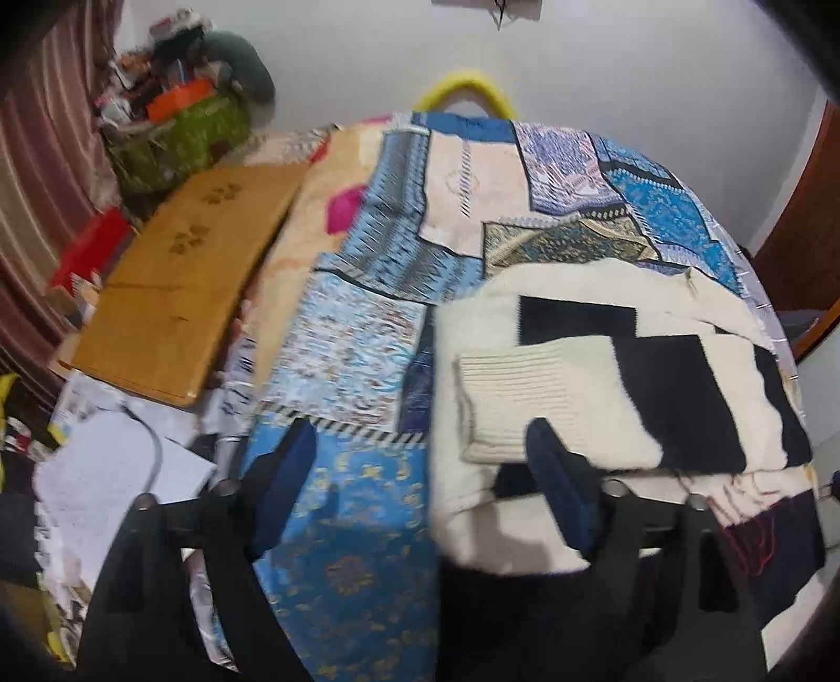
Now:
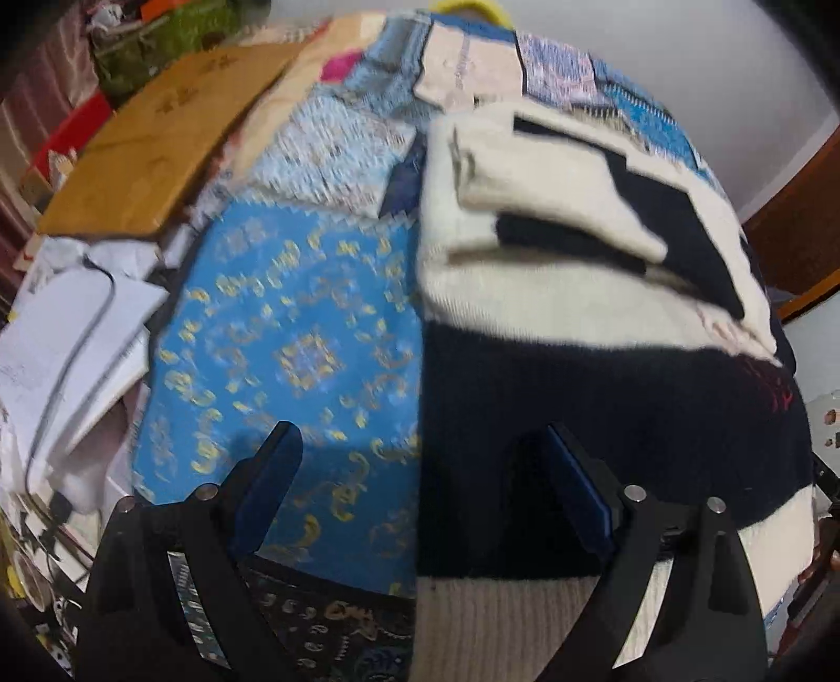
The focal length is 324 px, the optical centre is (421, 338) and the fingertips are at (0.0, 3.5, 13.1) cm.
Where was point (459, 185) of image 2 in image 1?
[462, 434]
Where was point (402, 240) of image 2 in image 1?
[418, 463]
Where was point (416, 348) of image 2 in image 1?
[434, 577]
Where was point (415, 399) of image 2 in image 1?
[435, 615]
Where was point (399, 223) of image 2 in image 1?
[414, 443]
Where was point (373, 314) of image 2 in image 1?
[397, 539]
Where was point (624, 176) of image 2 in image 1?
[631, 354]
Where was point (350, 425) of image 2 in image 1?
[386, 621]
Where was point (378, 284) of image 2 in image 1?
[399, 512]
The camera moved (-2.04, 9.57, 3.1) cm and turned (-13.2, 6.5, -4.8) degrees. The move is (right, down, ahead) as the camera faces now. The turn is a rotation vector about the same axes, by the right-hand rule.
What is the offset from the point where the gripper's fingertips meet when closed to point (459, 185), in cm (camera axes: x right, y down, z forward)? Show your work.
Same point in image 1: (462, 434)
Lens distortion: too large to triangulate
Estimated depth ≈ 15.8 cm
Right of the camera ≈ 2.0 cm
Down from the camera ≈ -8.2 cm
Offset = (right, down, depth) - fingertips = (2.0, -8.2, 15.8) - (0.0, 3.5, 13.1) = (2.0, -11.7, 2.7) cm
Between the fingers? no
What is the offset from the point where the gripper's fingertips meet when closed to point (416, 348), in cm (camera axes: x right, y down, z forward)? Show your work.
Same point in image 1: (434, 577)
Lens distortion: too large to triangulate
Estimated depth ≈ 15.5 cm
Right of the camera = (x - centre x) · depth / focal length = (416 - 421) · 15.5 / 324 = -0.2 cm
Down from the camera = (y - centre y) · depth / focal length = (348 - 338) · 15.5 / 324 = 0.5 cm
Offset = (right, down, depth) - fingertips = (-0.2, 0.5, 15.5) - (0.0, 3.5, 13.1) = (-0.2, -3.0, 2.4) cm
Between the fingers? no
